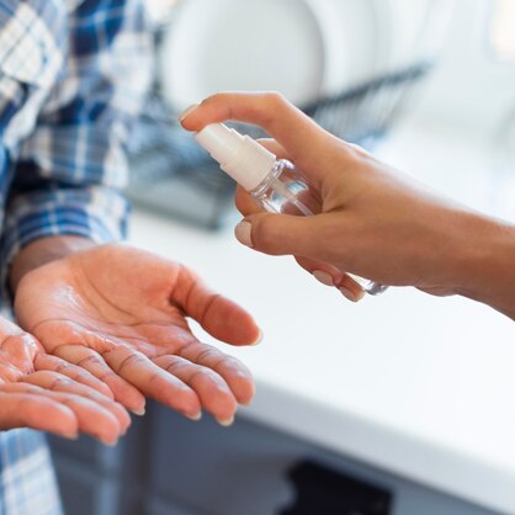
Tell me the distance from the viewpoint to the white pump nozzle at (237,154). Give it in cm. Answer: 74.9
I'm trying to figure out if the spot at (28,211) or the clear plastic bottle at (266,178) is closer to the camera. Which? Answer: clear plastic bottle at (266,178)
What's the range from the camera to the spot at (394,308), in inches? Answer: 41.2
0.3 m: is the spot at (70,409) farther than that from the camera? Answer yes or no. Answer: yes
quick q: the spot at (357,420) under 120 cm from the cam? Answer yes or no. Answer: yes
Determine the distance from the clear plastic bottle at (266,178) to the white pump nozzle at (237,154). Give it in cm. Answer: 2.1
